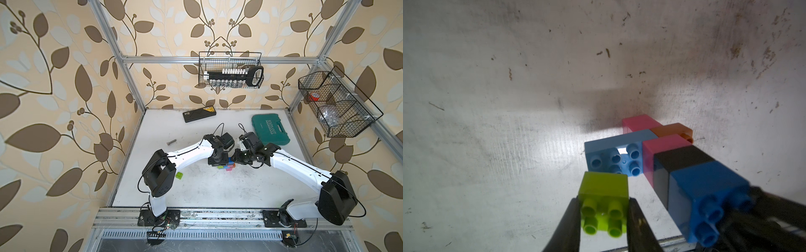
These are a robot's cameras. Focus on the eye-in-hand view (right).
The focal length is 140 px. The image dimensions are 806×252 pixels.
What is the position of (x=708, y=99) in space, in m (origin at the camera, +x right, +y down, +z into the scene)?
(0.134, -0.032, 0.182)

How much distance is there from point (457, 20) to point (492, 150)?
0.376 feet

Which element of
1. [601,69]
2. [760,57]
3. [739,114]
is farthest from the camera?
[739,114]

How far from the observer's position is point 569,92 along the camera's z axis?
0.149 metres

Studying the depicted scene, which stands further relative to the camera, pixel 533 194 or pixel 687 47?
pixel 533 194

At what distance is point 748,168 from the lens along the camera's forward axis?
0.239m

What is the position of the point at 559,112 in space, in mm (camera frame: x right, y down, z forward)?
(-49, -14, 154)

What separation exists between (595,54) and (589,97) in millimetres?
41

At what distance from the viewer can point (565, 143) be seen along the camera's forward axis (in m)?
0.167

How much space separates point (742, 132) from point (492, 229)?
14.88 inches

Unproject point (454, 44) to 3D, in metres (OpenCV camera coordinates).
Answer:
(-0.129, -0.066, 0.120)

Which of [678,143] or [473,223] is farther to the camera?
[473,223]

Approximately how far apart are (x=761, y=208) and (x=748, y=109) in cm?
19.2

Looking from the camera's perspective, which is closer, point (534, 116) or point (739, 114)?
point (534, 116)

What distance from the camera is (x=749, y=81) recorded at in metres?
0.184

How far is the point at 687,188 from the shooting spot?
0.236 feet

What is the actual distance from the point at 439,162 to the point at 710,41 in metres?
0.321

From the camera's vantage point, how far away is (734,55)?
6.64 inches

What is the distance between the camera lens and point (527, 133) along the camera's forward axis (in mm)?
155

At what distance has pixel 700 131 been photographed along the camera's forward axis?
197mm

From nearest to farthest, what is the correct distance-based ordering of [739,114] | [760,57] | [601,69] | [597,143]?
1. [597,143]
2. [601,69]
3. [760,57]
4. [739,114]

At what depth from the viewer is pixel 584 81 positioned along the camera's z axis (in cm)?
14.8

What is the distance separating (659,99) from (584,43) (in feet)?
0.335
